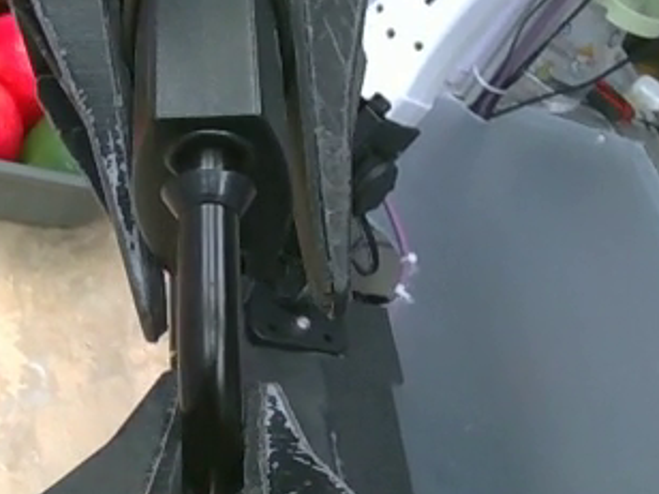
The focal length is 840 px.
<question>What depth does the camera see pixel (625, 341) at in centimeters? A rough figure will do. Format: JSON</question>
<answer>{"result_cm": 73}</answer>
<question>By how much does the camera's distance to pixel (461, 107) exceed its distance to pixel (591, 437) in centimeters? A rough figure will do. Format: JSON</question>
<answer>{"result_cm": 25}</answer>
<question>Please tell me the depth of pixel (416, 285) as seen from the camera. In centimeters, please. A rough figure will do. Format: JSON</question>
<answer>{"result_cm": 65}</answer>
